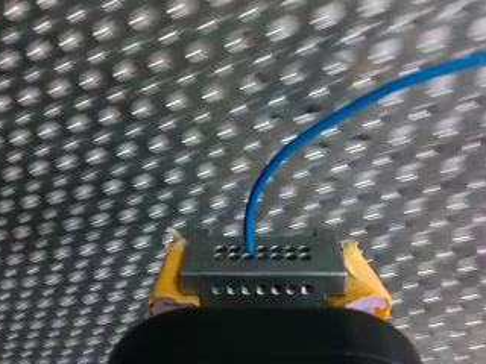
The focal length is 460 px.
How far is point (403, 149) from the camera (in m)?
0.215
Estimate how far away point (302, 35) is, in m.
0.198
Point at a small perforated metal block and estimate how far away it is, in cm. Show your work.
Position in the image: (289, 275)
Edges: (182, 269), (343, 267)
Apparent size = √((343 − 182)² + (269 − 267)²) = 161 px
True size ≈ 4.0 cm
Distance from the camera = focal length × true size / apparent size = 460 × 4.0 / 161 = 11.4 cm
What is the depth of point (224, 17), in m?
0.201
